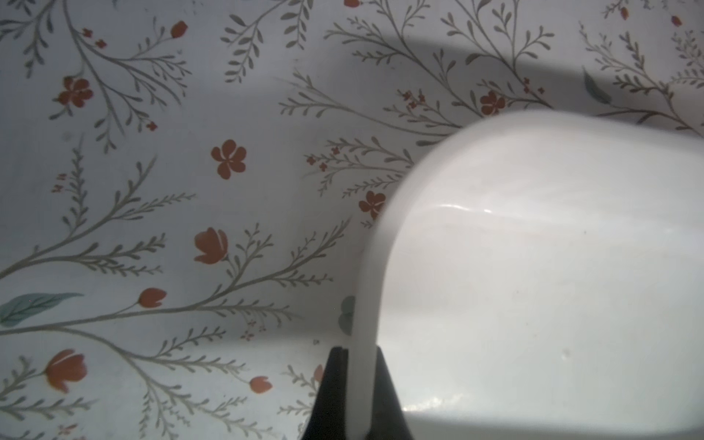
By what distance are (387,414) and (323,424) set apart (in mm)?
16

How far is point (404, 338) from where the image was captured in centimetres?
12.2

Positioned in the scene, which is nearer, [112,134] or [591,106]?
[112,134]

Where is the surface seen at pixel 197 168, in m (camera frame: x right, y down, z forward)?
(-0.074, -0.023, 0.118)

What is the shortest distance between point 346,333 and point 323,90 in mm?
118

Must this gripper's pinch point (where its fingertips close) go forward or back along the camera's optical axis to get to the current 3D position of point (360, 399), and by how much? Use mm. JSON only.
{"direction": "back", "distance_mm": 23}

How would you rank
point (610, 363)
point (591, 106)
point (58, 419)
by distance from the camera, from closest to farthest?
point (58, 419) < point (610, 363) < point (591, 106)

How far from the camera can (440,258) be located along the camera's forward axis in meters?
0.12

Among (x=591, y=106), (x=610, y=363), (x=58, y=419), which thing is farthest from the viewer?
(x=591, y=106)

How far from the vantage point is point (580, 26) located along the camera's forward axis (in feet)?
0.51

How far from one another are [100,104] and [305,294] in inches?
4.91

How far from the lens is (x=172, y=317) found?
0.11m

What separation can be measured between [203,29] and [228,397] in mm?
166

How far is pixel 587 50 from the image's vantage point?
0.514 ft

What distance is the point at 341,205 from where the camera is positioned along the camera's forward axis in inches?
5.02

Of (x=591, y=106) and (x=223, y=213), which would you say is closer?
(x=223, y=213)

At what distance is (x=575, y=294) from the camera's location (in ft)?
0.43

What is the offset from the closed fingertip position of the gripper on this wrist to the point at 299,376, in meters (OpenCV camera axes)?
(-0.025, 0.021, 0.025)

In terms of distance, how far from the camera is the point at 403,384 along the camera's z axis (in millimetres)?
121

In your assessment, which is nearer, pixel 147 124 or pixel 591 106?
pixel 147 124

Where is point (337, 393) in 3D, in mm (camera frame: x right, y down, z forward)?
(-4, 46, 70)

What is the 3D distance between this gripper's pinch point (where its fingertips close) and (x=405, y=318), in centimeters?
3.8

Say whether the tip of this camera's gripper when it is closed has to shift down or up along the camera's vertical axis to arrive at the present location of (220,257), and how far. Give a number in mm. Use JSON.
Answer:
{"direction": "up", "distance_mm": 33}

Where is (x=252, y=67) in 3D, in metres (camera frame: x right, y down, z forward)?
(-0.050, -0.071, 0.124)

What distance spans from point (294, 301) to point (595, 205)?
167mm

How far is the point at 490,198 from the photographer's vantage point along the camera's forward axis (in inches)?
5.12

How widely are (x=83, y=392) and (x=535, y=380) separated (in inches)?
8.36
